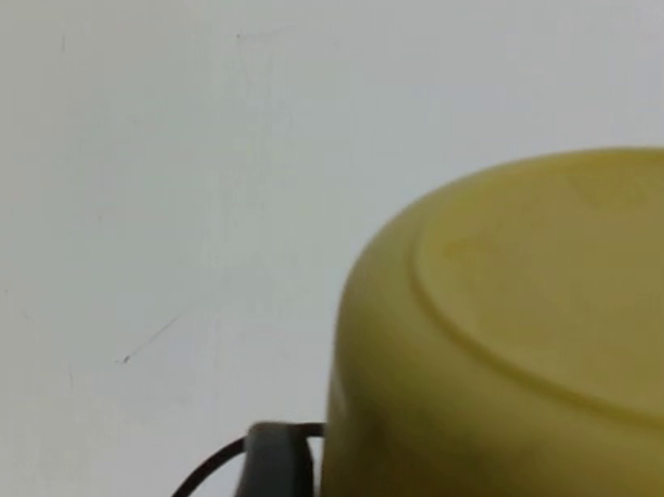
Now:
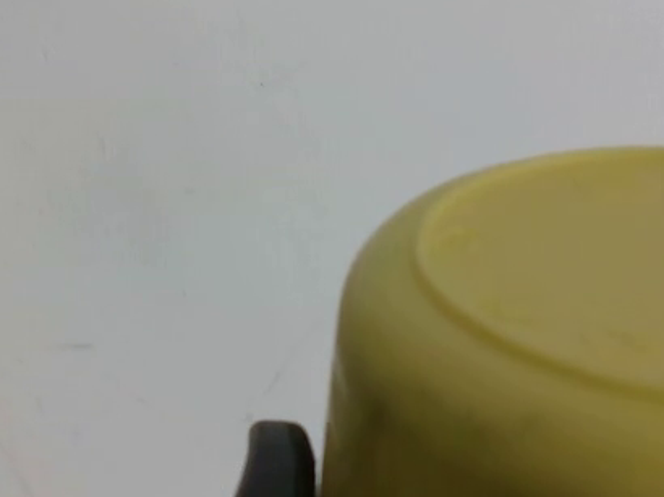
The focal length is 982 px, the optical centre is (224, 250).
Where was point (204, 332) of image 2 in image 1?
[107, 263]
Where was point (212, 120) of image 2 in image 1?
[179, 55]
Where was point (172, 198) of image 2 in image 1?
[116, 120]
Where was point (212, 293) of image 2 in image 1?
[127, 227]
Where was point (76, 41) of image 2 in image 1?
out of view
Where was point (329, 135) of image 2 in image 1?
[287, 104]
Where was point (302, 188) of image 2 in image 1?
[245, 149]
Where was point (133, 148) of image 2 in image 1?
[92, 58]
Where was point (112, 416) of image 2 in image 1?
out of view
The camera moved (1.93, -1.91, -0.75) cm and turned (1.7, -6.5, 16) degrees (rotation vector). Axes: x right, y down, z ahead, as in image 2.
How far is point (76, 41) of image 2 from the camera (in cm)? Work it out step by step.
Match in image 1: out of view, so can't triangulate
Depth by eye ≈ 63.8 cm
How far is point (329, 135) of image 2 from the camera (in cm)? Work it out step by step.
Match in image 1: (287, 104)
Lens distortion: small
Corrected for the turn = (287, 104) rotated by (-1.7, 6.5, -16) degrees = (359, 105)
Parallax in x = 359 − 329 = 30 px
Pixels from centre = 359 − 224 = 135 px
Depth = (focal length × move right − pixels from centre × move ahead) ÷ parallax = (982 × 1.93 − 135 × (-0.75)) ÷ 30 = (1895.26 − (-101.25)) ÷ 30 = 1996.51 ÷ 30 = 66.6 cm
